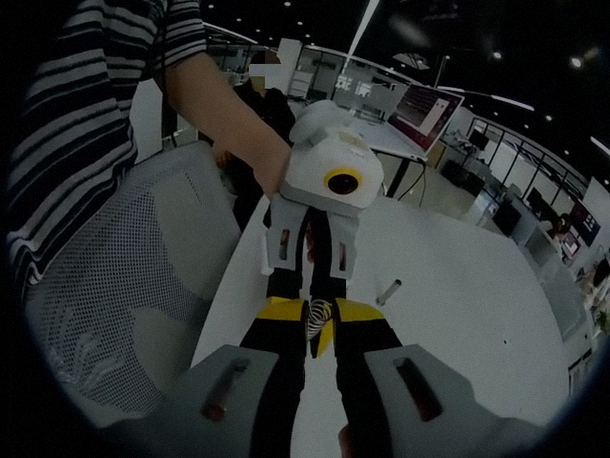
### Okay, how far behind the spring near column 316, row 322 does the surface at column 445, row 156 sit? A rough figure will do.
about 3753 mm

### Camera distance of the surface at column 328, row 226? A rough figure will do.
about 174 mm

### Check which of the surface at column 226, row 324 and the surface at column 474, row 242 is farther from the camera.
the surface at column 474, row 242

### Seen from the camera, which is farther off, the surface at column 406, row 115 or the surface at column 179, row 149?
the surface at column 406, row 115

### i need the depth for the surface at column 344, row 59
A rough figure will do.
about 3698 mm

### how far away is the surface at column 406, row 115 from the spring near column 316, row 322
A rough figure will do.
about 853 mm

